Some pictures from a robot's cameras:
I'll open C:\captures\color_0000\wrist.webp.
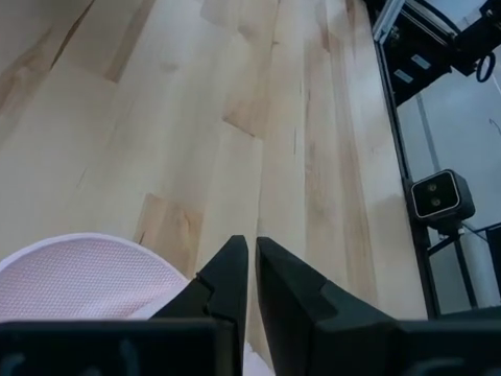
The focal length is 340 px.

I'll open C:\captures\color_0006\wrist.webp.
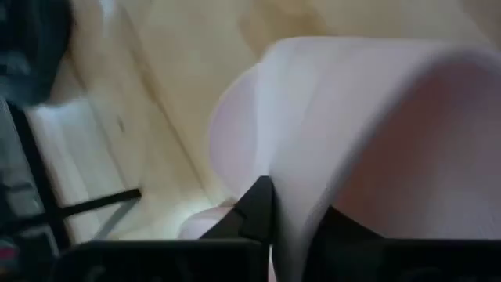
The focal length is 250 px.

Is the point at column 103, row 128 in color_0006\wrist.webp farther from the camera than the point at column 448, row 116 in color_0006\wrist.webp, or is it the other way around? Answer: I'd go with the point at column 103, row 128 in color_0006\wrist.webp.
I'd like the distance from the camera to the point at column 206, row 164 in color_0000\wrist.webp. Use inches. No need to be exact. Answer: The point at column 206, row 164 in color_0000\wrist.webp sits about 10 inches away.
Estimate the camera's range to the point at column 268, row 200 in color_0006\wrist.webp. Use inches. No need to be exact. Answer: It's about 3 inches away.
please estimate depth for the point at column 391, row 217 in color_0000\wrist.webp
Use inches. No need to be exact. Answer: The camera is 14 inches from the point at column 391, row 217 in color_0000\wrist.webp.
